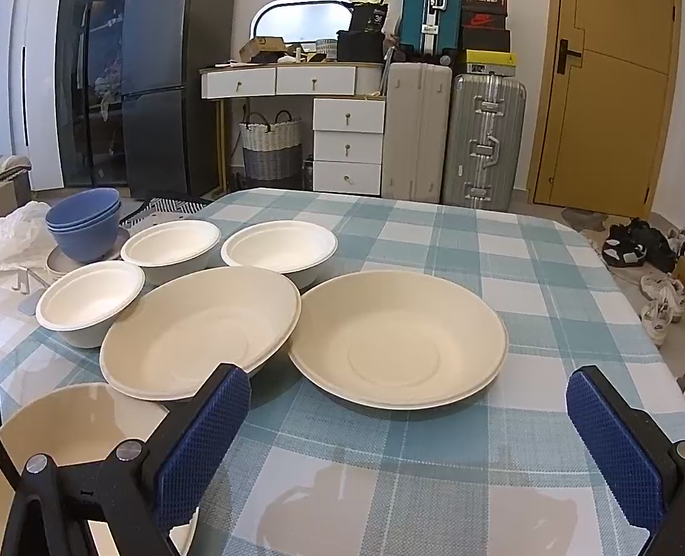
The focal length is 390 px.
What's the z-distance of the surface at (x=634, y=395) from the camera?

about 11.1 inches

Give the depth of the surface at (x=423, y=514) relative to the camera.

about 8.6 inches

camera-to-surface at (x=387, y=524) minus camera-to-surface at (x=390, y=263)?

about -12.5 inches

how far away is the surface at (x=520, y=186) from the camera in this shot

about 92.8 inches

